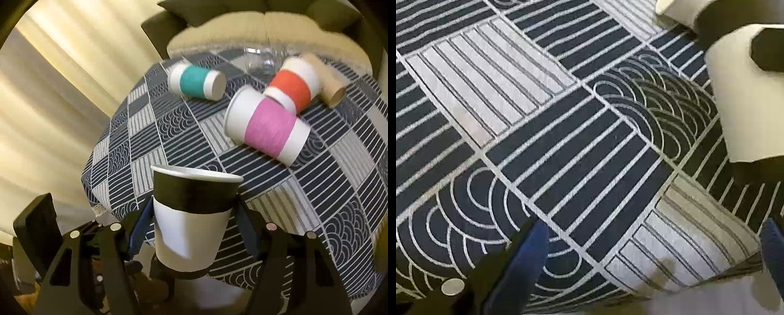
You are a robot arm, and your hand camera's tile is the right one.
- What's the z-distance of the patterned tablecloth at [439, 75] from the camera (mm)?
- 164 mm
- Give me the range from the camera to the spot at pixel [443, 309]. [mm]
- 74 mm
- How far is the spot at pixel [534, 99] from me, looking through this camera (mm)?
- 177 mm
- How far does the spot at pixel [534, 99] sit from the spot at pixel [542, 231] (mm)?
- 85 mm
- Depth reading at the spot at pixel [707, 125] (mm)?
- 212 mm
